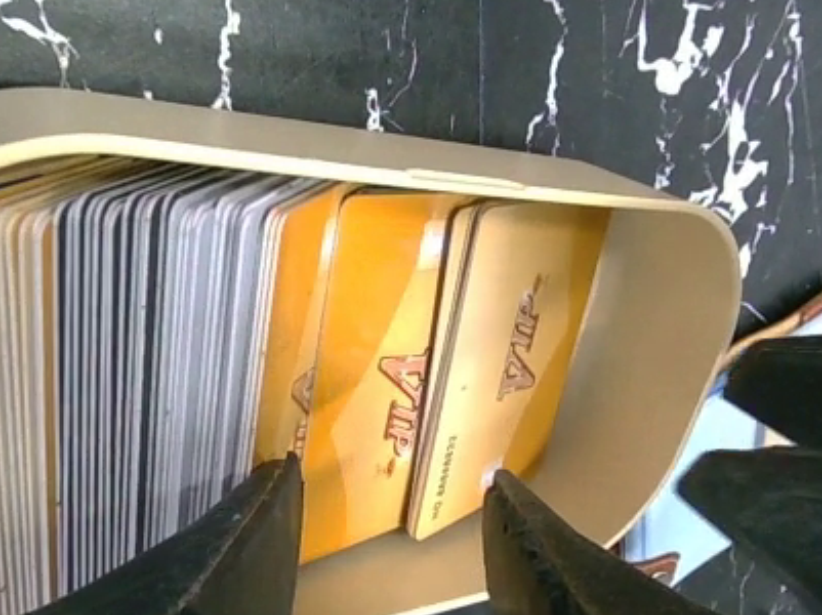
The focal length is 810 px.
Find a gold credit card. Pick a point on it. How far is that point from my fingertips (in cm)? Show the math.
Where the fingertips would meet: pixel (387, 479), depth ≈ 14.9 cm
Gold credit card: pixel (310, 226), depth ≈ 13.0 cm
Forward = object depth - fingertip depth = 13.0 - 14.9 = -1.9 cm
Right of the fingertips ≈ -1.2 cm
Down from the fingertips ≈ -4.3 cm
Straight-line distance = sqrt(forward^2 + right^2 + down^2) = sqrt((-1.9)^2 + (-1.2)^2 + (-4.3)^2) = 4.9 cm
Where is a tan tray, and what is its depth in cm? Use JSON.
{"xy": [661, 320], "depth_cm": 20.4}
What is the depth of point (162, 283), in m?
0.113
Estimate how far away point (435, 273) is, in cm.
16.9
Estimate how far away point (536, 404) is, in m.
0.215
